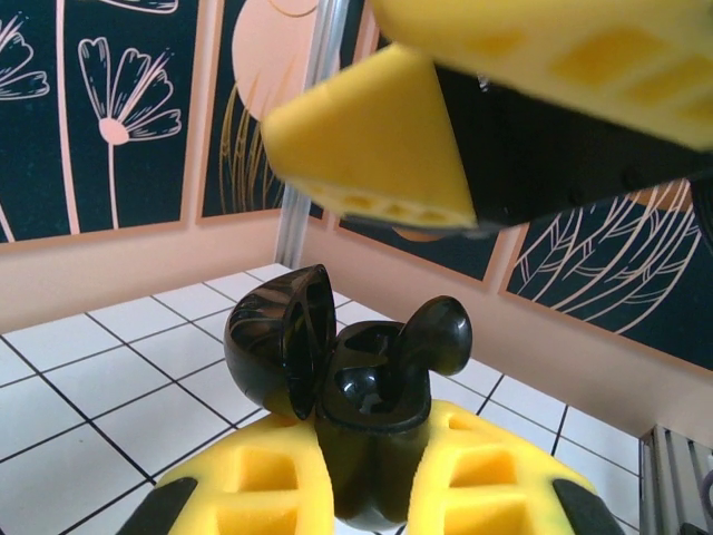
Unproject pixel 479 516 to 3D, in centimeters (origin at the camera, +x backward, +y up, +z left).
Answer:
(-6.5, -3.6, -1.9)

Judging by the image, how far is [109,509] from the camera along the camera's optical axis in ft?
1.174

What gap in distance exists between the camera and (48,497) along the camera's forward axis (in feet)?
1.169

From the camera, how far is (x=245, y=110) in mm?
741

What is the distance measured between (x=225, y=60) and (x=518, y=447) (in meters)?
0.726

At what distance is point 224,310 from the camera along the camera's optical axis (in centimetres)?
69.8

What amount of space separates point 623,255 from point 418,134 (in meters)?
0.654

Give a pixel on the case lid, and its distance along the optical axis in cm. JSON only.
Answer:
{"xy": [280, 340], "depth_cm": 8.3}

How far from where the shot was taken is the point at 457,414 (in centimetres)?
8.9

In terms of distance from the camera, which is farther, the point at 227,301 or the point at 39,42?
the point at 227,301

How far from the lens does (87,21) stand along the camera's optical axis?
1.633 feet

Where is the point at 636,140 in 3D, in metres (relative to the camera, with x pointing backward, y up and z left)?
(-0.104, 0.031, -0.067)

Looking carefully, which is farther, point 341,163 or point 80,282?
point 80,282

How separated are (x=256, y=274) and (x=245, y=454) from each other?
79.7 centimetres

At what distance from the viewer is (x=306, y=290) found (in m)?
0.099

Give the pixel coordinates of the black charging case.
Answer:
(373, 412)

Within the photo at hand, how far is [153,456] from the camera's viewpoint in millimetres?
415

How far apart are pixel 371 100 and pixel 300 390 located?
0.246ft

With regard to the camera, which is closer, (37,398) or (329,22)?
(37,398)
